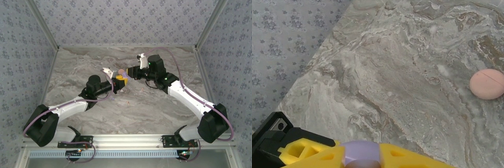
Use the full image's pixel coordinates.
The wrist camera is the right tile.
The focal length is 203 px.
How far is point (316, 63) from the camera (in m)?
0.65
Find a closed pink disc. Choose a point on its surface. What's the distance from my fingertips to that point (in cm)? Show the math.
Where the fingertips would meet: pixel (362, 154), depth ~ 9.3 cm
Closed pink disc: pixel (488, 84), depth ~ 30.1 cm
Ahead = object depth - fingertip depth = 30.1 - 9.3 = 20.8 cm
Right of the fingertips ~ 19.1 cm
Down from the fingertips ~ -2.6 cm
Straight-line distance = sqrt(ahead**2 + right**2 + down**2) = sqrt(20.8**2 + 19.1**2 + (-2.6)**2) = 28.4 cm
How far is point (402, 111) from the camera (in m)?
0.39
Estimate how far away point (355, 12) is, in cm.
66.9
